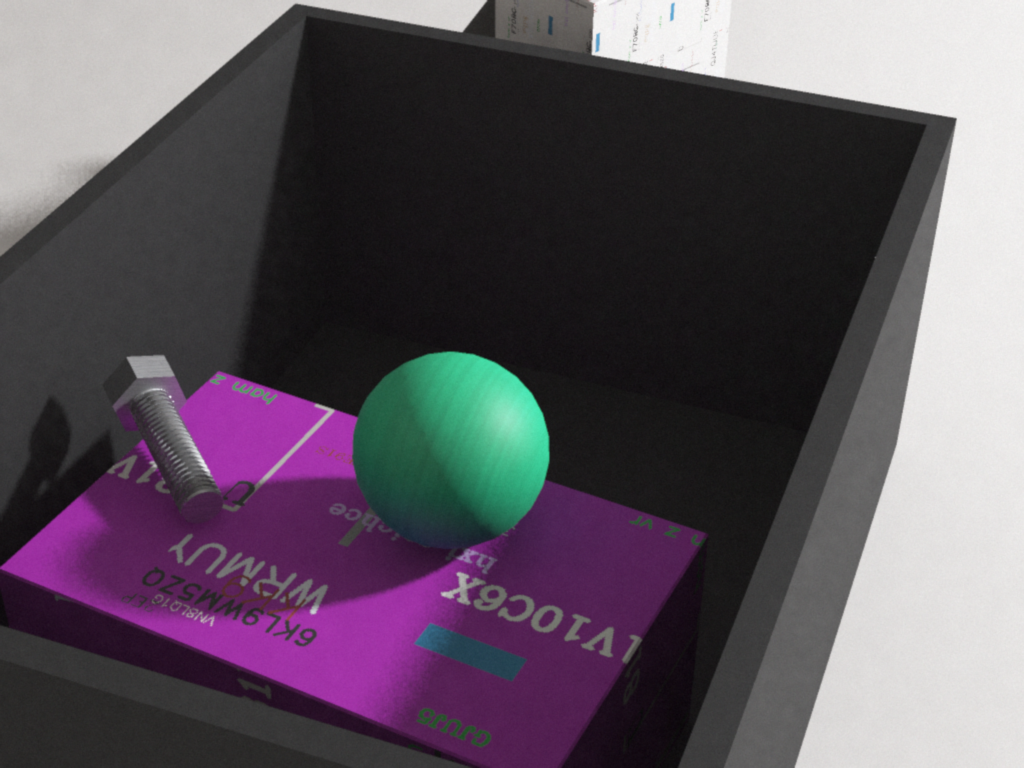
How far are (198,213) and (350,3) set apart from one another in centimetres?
51.3

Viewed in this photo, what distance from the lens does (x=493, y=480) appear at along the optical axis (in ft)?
1.810

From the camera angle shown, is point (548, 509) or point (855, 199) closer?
point (548, 509)

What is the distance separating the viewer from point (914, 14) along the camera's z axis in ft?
3.887

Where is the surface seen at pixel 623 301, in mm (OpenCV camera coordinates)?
(52, -38, 795)

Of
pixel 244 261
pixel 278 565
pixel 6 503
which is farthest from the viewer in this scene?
pixel 244 261

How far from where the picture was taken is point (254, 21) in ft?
3.819

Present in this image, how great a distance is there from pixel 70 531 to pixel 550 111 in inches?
11.35

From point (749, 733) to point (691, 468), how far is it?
324 millimetres

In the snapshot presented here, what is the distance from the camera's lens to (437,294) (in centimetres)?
83.3

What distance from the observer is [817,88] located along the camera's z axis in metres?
1.092

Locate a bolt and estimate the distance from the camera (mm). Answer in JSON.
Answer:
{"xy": [164, 432], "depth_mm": 612}

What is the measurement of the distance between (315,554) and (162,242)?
17.3 centimetres

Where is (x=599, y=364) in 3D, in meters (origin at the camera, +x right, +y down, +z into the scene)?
(0.042, -0.009, 0.821)

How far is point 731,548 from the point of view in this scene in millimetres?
734

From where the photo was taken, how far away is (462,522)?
0.556 metres

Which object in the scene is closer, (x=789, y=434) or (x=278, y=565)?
(x=278, y=565)

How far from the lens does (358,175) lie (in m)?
0.809
